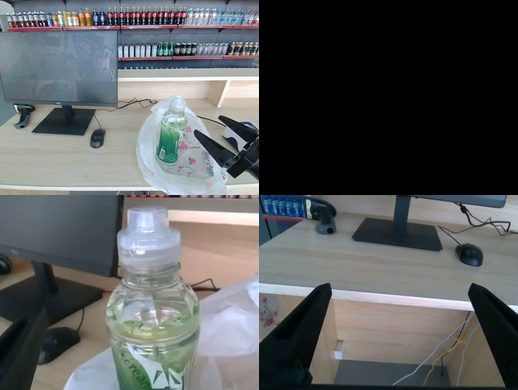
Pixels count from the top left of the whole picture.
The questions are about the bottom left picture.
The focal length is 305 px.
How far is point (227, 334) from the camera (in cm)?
34.4
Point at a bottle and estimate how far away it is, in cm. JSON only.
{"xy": [153, 345], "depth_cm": 18.3}
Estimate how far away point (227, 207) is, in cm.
47.5
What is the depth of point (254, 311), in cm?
30.8
